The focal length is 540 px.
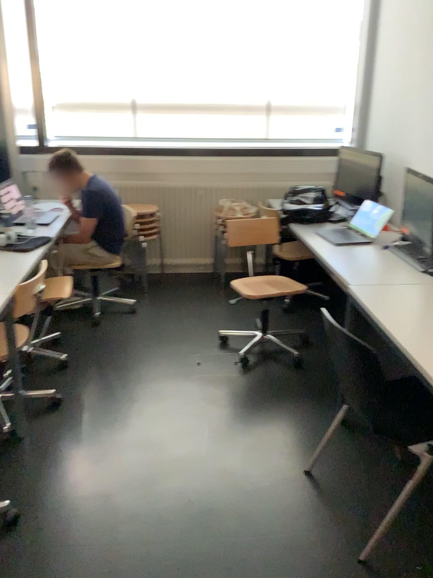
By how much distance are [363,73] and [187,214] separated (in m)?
1.86

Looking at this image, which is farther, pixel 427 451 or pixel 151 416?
pixel 151 416

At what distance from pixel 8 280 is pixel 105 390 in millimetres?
880

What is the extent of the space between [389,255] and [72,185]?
2.12 meters

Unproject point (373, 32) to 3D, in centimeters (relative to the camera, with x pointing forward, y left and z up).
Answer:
(425, -122, 199)

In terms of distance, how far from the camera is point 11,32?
4.17 m

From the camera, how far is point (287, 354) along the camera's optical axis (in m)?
3.45

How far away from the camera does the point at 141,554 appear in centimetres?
196

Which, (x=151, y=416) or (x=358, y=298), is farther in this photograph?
(x=151, y=416)

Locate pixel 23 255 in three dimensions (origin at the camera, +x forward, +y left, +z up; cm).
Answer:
(290, 102, 18)

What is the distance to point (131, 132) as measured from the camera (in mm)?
4926

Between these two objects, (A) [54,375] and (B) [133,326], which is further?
(B) [133,326]

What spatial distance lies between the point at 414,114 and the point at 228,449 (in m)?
2.40

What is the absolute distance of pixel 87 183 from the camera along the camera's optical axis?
147 inches

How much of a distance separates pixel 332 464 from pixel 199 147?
3135mm

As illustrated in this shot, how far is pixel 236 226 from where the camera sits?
3.60 m

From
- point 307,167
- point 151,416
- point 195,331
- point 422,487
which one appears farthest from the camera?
point 307,167

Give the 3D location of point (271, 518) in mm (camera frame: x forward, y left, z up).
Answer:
(2131, -217, -903)

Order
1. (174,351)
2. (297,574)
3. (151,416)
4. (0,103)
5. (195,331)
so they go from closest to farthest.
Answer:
(297,574), (151,416), (174,351), (195,331), (0,103)

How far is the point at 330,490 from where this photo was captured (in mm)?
2275

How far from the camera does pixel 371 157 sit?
4.01 metres

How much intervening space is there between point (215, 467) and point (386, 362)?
1.07 meters

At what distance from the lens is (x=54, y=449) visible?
2.53m
